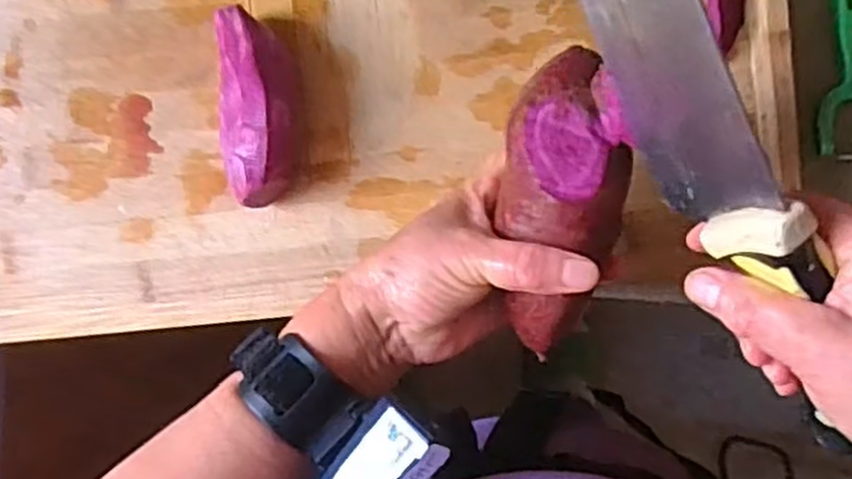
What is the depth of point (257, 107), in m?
0.390
